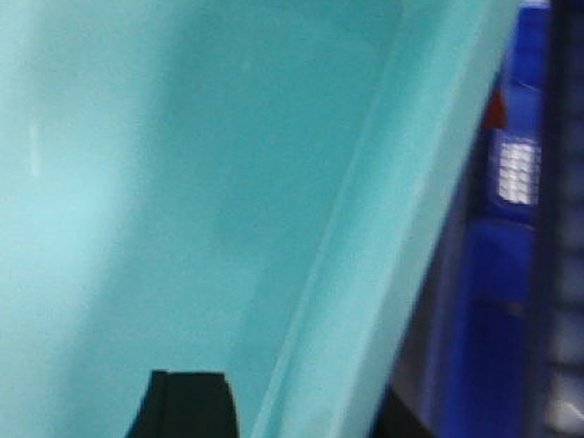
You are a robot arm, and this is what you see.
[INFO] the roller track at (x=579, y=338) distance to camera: 377 mm.
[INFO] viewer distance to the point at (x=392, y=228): 103 mm.
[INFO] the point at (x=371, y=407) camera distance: 89 mm.
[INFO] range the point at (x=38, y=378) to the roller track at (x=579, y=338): 290 mm.
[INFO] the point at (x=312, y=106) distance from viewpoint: 195 mm.
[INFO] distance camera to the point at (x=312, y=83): 195 mm.
